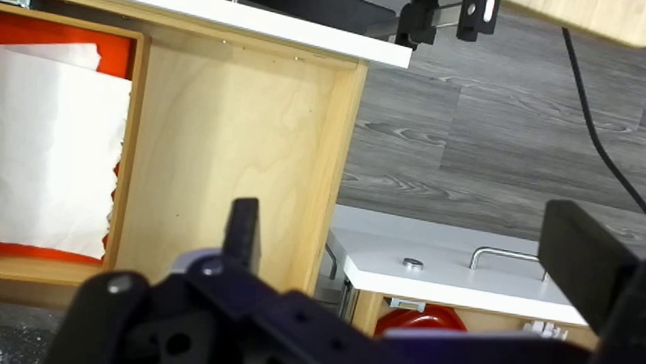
Would the drawer at pixel x=234, y=123 be more than 400 mm from the camera in this shot?
[A] Yes
[B] No
A
Does the spot at x=47, y=300 sit beyond the 400 mm mark from the camera?
[A] No
[B] Yes
B
The spot at x=160, y=132 is how far from the camera?
[A] 363 mm
[B] 561 mm
B
From where this photo was taken, how far away is the spot at x=508, y=215?
[A] 937 mm
[B] 1501 mm
B
Looking at this photo, what's the depth of the spot at x=432, y=33?
[A] 488 mm
[B] 251 mm
A
Tell me how far into the scene the spot at x=231, y=115 sits, measured from the camera.
[A] 573 mm
[B] 1155 mm
A
Next: the spot at x=276, y=307 or the spot at x=33, y=168, which is closer to the camera?
[A] the spot at x=276, y=307
[B] the spot at x=33, y=168
A
